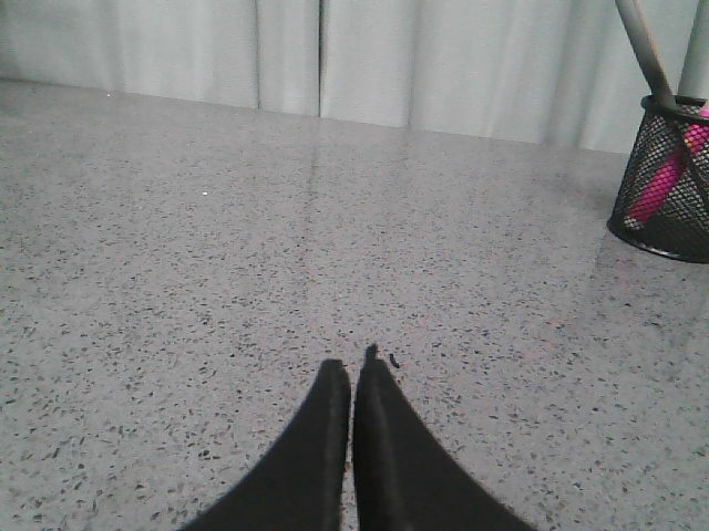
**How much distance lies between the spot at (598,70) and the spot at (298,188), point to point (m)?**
Roughly 0.385 m.

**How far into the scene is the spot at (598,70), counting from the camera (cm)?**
Roughly 60.1 cm.

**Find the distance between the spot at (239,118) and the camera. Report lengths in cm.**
Roughly 59.1 cm.

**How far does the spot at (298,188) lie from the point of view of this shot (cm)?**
Roughly 42.4 cm.

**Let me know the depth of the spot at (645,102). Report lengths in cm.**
Roughly 37.5 cm.

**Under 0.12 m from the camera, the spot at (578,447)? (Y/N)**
N.

